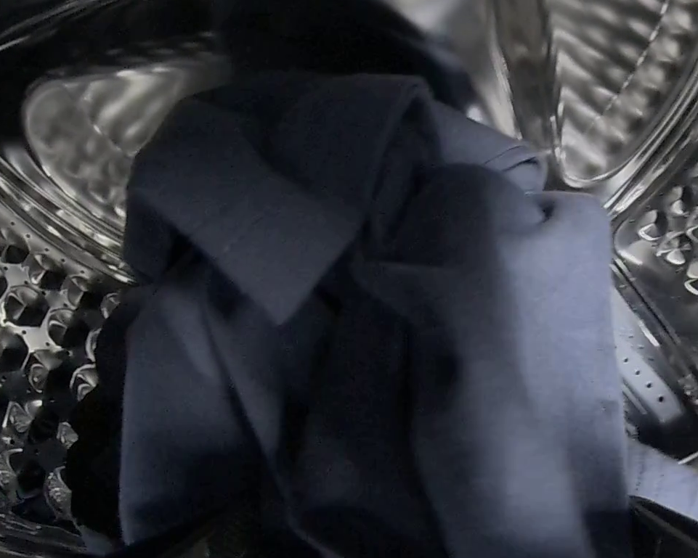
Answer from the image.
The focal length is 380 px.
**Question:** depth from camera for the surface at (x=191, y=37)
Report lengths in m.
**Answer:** Roughly 0.163 m

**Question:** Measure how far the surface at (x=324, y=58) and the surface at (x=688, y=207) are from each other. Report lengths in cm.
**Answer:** Roughly 26.0 cm

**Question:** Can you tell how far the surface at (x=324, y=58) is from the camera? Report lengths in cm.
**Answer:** Roughly 17.8 cm

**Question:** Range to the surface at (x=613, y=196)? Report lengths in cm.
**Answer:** Roughly 25.1 cm

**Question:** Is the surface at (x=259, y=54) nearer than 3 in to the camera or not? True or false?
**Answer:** False

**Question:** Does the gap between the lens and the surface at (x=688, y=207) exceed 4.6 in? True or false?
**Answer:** True

